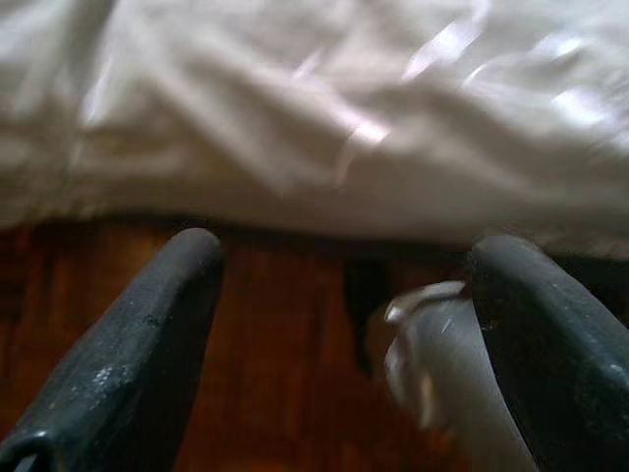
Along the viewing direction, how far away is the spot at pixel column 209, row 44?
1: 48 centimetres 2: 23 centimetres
2: 23 centimetres
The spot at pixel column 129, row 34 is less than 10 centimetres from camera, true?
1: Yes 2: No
2: No
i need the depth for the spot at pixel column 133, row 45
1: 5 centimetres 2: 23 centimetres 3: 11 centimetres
2: 23 centimetres
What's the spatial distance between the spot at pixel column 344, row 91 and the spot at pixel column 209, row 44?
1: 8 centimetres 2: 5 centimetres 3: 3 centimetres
1: 8 centimetres
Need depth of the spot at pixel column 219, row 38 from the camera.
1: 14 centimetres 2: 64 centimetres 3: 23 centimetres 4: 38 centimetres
3: 23 centimetres
